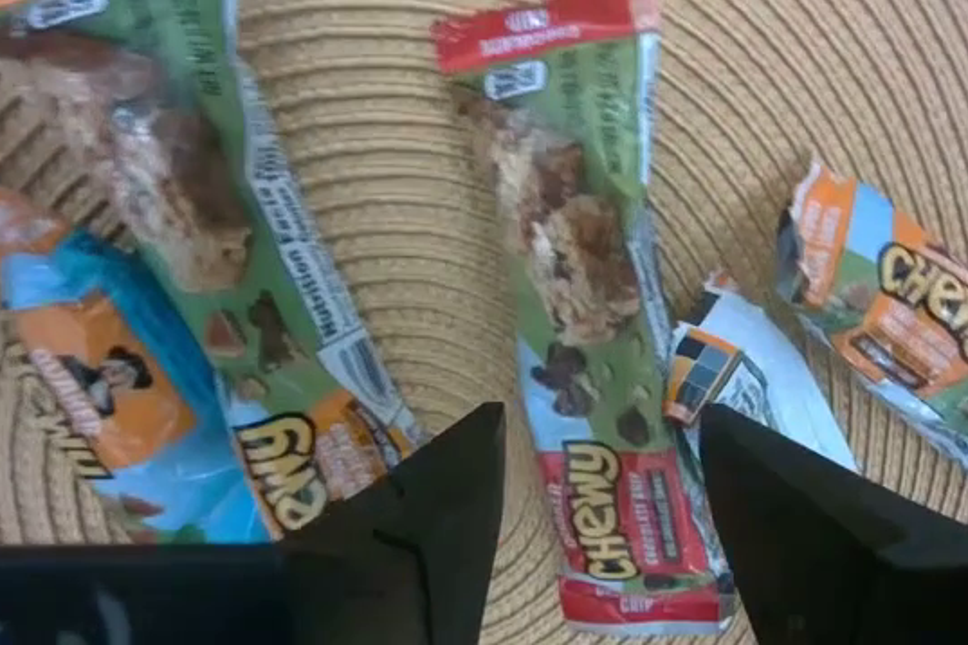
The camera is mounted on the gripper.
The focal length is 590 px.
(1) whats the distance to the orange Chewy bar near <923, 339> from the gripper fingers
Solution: About 7.4 centimeters from the orange Chewy bar near <923, 339>.
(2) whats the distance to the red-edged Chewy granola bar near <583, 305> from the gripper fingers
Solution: About 2.3 centimeters from the red-edged Chewy granola bar near <583, 305>.
